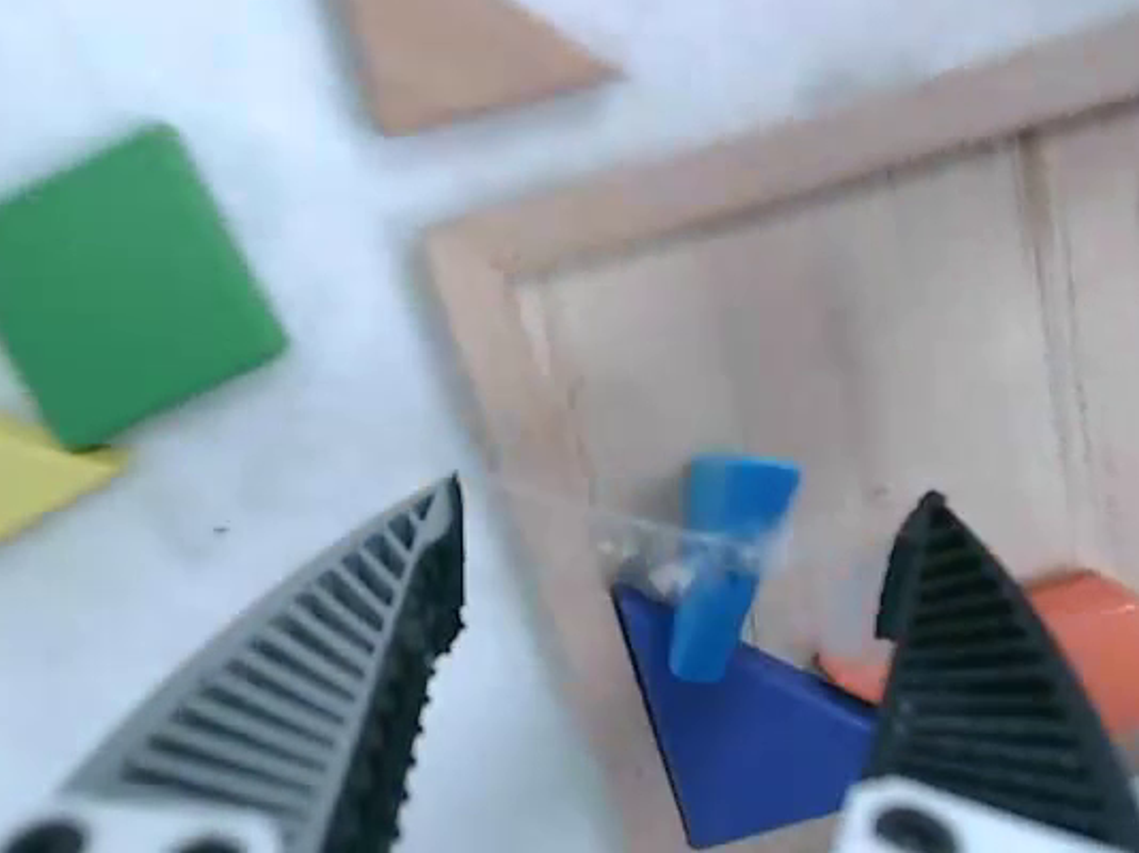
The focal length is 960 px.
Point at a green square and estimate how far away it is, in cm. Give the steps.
Pixel: (116, 288)
Endpoints: (56, 176), (173, 403)
Apparent size = sqrt((173 - 56)**2 + (403 - 176)**2) = 255 px
Physical size ~ 3.5 cm
Depth = focal length * physical size / apparent size = 960 * 3.5 / 255 = 13.2 cm
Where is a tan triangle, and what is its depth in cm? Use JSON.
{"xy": [451, 52], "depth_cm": 13.0}
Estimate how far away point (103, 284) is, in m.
0.135
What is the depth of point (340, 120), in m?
0.139
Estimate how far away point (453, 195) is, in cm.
14.2
